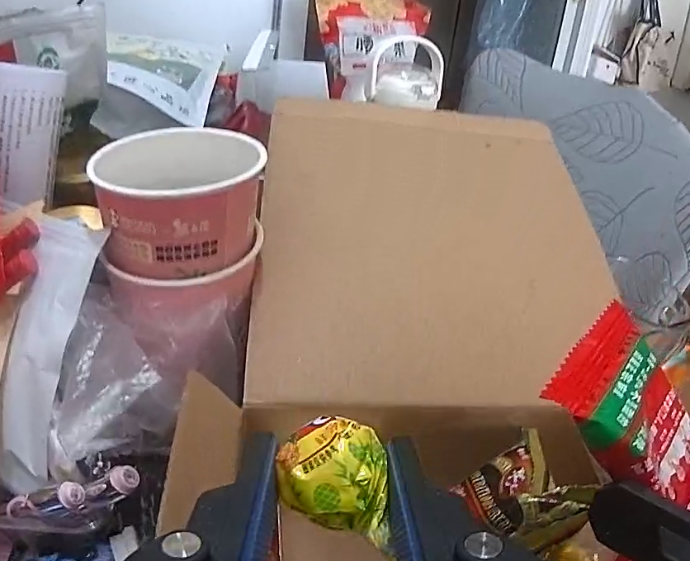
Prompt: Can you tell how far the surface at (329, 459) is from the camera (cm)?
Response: Approximately 10.4 cm.

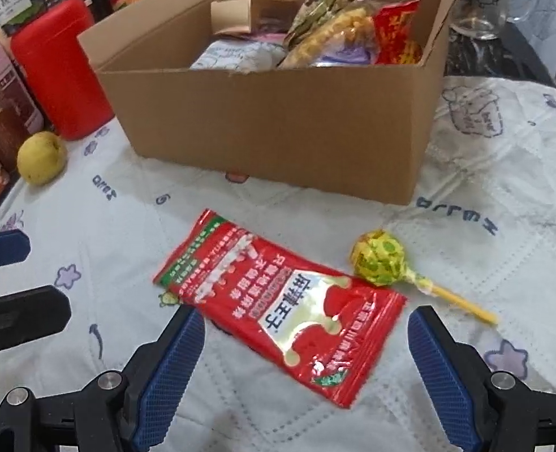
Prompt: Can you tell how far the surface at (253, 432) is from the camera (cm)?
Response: Approximately 13.4 cm.

